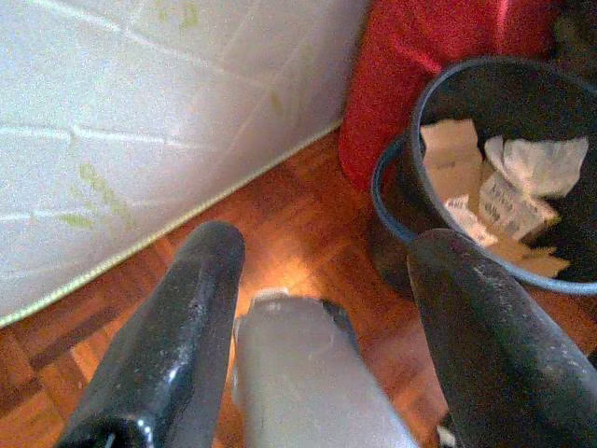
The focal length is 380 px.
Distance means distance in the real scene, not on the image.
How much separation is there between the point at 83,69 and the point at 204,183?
0.302 meters

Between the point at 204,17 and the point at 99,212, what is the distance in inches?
10.67

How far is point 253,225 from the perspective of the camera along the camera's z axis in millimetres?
647

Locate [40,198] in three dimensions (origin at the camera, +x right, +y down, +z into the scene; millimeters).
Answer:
(-263, -25, 384)

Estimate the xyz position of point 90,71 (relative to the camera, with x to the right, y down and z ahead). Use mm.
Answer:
(-170, -123, 306)

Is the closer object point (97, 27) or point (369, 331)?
point (97, 27)

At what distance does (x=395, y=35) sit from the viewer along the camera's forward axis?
44.5 centimetres

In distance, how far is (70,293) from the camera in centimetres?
56.0

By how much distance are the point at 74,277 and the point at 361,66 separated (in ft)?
1.707

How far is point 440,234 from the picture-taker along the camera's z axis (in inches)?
3.70

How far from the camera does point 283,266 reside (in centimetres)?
63.0

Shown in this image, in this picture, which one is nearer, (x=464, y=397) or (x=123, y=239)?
(x=464, y=397)

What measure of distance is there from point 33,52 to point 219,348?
0.298 meters

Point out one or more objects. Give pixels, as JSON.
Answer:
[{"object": "bin", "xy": [392, 172]}]

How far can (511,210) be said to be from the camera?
528 millimetres

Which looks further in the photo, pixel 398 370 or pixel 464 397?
pixel 398 370

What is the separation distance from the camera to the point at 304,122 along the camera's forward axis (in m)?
0.649

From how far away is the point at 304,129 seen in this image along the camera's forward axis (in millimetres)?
672
